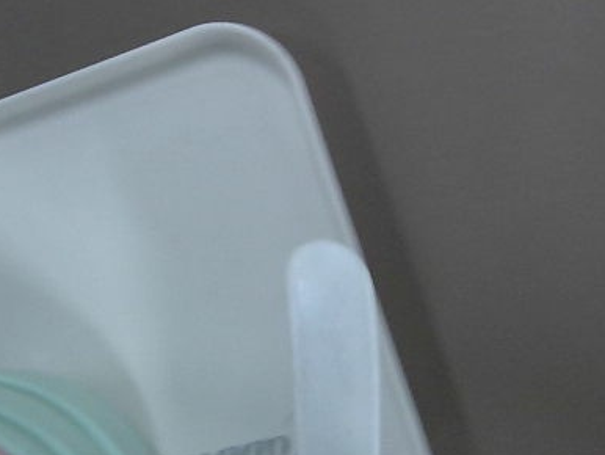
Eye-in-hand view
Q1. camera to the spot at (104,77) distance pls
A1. approximately 29.5 cm

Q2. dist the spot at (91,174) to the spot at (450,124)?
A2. approximately 14.9 cm

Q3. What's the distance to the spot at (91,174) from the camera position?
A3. approximately 30.4 cm

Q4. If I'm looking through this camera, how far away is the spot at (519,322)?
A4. approximately 27.9 cm

